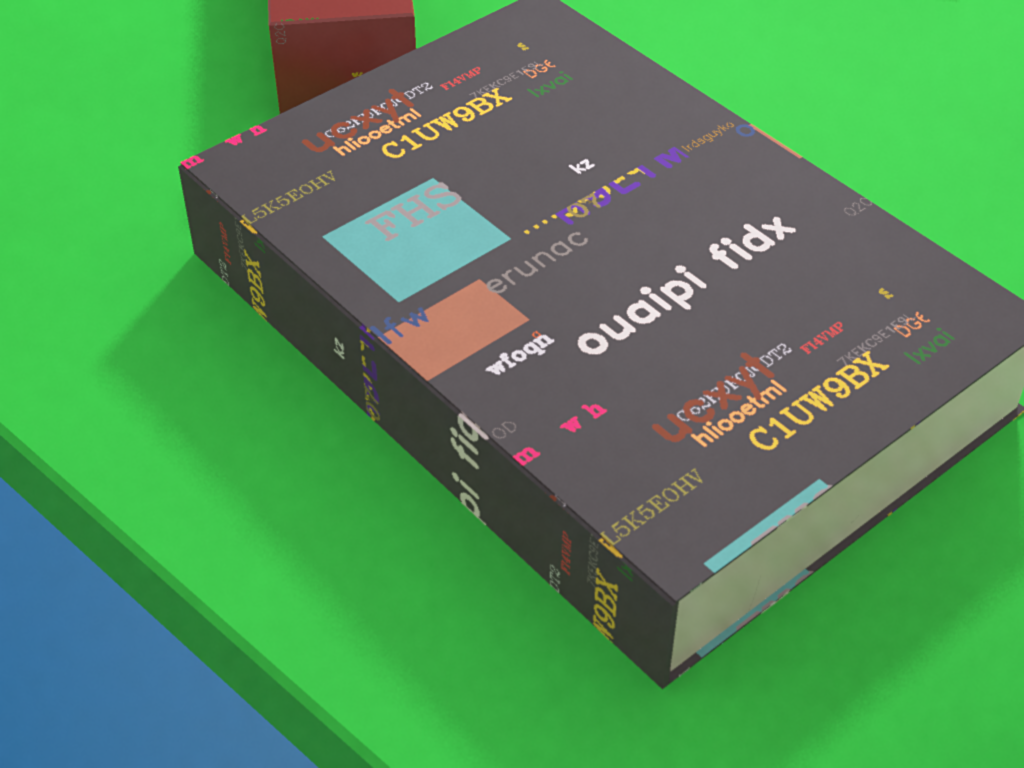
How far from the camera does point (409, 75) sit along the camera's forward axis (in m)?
0.500

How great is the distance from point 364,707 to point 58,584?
94.0 centimetres

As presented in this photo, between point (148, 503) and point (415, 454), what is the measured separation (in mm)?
71

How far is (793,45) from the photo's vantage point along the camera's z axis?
571 millimetres

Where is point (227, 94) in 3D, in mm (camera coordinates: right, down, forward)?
(-95, -97, 551)

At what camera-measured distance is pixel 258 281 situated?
18.34 inches

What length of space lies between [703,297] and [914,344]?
5.5 cm

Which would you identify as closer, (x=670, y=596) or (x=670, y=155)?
(x=670, y=596)

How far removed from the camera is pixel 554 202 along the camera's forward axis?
459 millimetres

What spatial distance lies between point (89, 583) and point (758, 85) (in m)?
0.862

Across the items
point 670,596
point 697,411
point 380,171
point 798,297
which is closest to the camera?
point 670,596

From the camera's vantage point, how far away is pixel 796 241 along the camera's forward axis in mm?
448

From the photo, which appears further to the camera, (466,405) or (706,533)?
(466,405)

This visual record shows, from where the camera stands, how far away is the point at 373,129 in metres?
0.482

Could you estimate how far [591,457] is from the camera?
394mm

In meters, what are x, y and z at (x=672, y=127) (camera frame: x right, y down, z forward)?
(0.047, -0.075, 0.483)

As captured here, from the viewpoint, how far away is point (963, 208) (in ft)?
1.677
